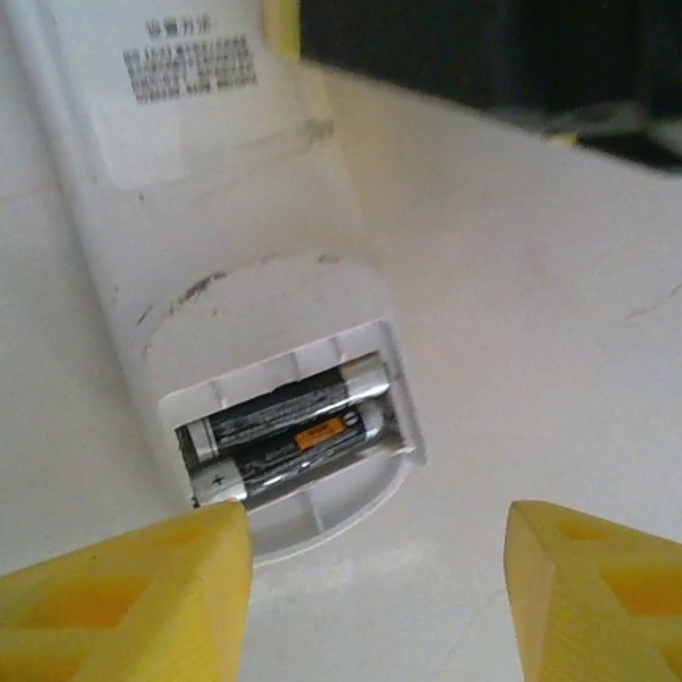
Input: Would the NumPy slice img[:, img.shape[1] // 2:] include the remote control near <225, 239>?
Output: no
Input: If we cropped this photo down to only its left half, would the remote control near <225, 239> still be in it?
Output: yes
